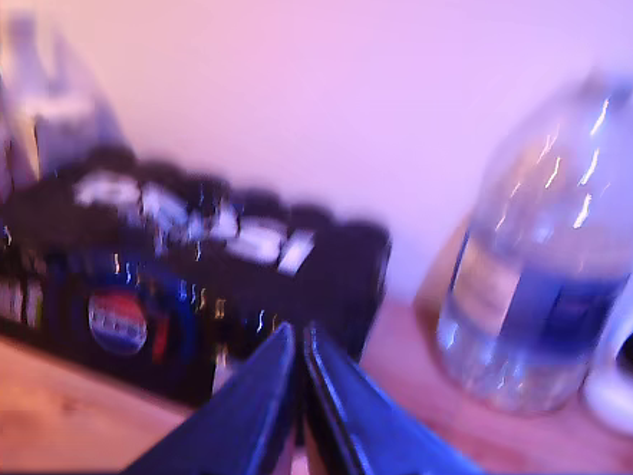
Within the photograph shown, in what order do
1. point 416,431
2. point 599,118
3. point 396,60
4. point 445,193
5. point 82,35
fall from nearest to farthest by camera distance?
point 416,431, point 599,118, point 396,60, point 445,193, point 82,35

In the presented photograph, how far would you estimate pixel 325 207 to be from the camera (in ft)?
2.554

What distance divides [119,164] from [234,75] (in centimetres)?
17.2

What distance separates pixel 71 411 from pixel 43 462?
58 mm

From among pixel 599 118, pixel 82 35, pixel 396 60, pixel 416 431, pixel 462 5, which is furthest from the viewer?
pixel 82 35

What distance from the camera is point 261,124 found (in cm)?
76.2

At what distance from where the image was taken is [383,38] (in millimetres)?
674

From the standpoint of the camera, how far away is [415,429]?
91 mm

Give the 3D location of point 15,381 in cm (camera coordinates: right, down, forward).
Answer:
(-27.9, 13.3, 59.9)

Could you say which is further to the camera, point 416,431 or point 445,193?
point 445,193

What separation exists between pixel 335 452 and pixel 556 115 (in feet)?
1.852

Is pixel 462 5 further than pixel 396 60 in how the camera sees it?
No

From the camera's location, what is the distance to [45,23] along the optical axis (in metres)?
0.798

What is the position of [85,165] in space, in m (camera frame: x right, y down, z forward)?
(-0.268, -0.083, 0.739)

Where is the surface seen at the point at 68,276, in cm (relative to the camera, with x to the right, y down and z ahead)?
(-22.4, 3.5, 58.1)

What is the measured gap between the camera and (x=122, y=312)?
57.6 centimetres

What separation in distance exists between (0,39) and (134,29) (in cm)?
16.4

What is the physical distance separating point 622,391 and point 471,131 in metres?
0.298

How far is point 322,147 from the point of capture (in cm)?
75.0

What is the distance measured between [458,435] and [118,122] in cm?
55.1

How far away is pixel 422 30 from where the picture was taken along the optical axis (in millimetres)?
659

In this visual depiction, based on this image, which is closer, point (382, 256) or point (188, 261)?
point (188, 261)

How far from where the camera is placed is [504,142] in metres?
0.684
